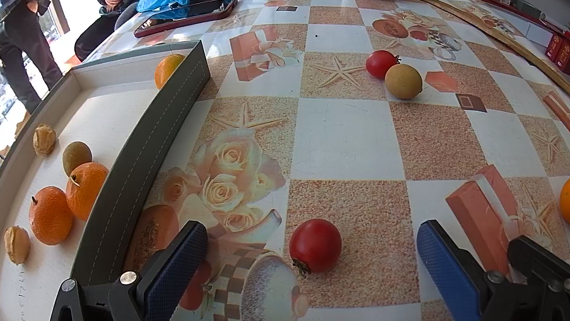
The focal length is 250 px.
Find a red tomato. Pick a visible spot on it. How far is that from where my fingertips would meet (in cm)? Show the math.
Where the fingertips would meet: at (311, 218), depth ≈ 13.1 cm
Red tomato: at (316, 245), depth ≈ 9.3 cm
Ahead = object depth - fingertip depth = 9.3 - 13.1 = -3.8 cm
Right of the fingertips ≈ 0.2 cm
Down from the fingertips ≈ 0.1 cm
Straight-line distance = sqrt(ahead^2 + right^2 + down^2) = sqrt((-3.8)^2 + 0.2^2 + 0.1^2) = 3.8 cm
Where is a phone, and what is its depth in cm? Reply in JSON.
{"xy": [210, 10], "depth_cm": 29.6}
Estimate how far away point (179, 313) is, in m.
0.09
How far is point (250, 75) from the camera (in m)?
0.19
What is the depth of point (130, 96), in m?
0.18
